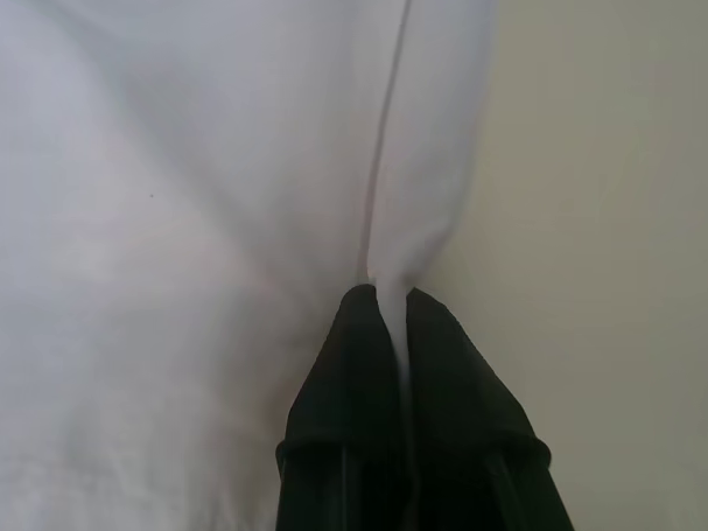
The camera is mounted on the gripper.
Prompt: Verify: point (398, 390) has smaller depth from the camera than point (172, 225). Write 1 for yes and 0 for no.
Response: 1

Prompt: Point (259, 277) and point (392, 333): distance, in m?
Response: 0.03 m.

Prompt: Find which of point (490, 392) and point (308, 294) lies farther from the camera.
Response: Point (308, 294).

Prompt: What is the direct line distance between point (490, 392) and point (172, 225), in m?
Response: 0.06 m.

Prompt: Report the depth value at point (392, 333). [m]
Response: 0.08 m.

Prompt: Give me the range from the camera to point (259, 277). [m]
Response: 0.09 m.

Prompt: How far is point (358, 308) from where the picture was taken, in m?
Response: 0.07 m.

